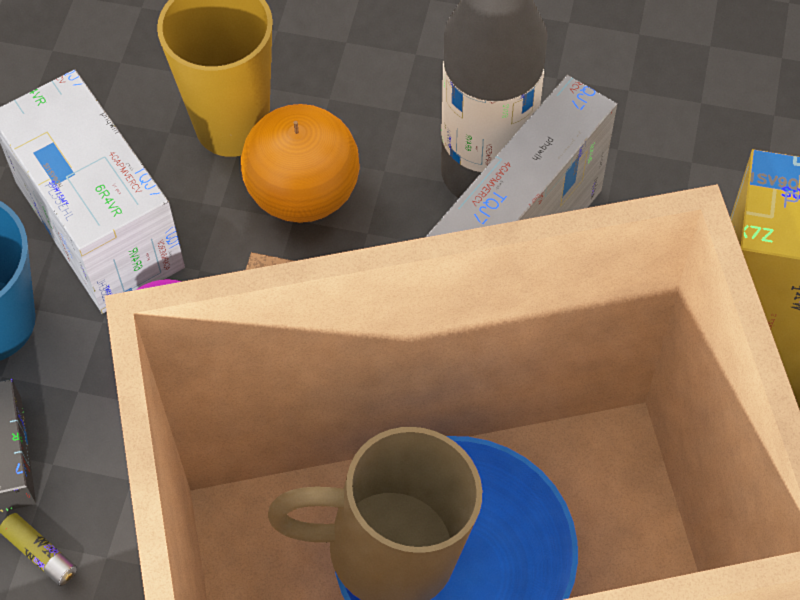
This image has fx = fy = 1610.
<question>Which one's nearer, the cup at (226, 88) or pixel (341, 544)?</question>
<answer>pixel (341, 544)</answer>
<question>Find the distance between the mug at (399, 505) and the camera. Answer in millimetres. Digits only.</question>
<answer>889</answer>
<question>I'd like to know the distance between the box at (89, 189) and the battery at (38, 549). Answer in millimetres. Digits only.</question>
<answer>212</answer>
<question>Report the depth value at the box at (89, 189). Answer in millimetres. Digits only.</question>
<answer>954</answer>
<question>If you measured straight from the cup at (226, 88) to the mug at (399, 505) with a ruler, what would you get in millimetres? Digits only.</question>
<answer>280</answer>
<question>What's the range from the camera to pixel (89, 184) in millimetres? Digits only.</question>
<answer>956</answer>
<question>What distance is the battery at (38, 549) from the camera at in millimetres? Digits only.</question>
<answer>914</answer>
